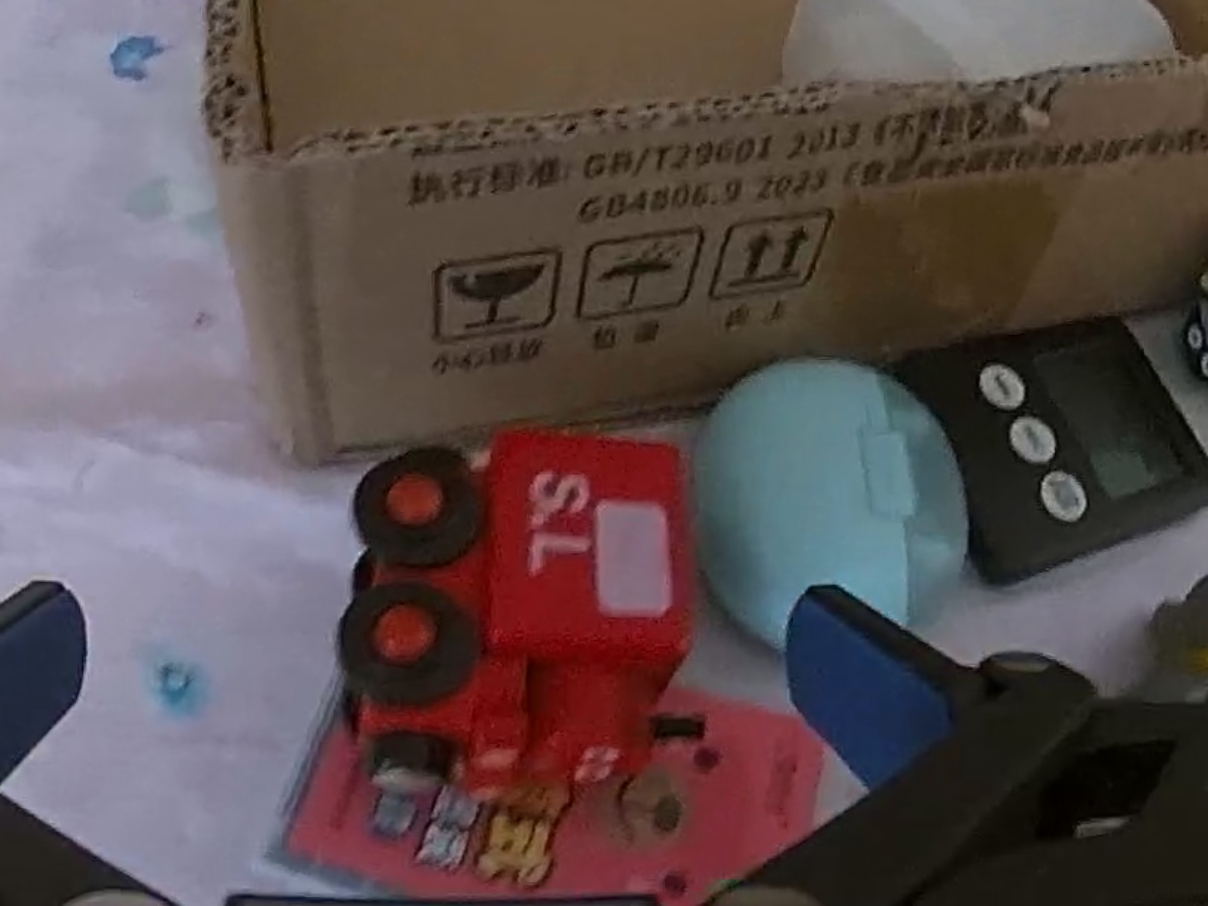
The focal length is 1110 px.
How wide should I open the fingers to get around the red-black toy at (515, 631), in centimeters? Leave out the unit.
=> 4.8
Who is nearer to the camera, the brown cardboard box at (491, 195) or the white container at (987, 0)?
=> brown cardboard box
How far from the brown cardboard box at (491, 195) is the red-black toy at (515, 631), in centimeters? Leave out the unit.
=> 6.0
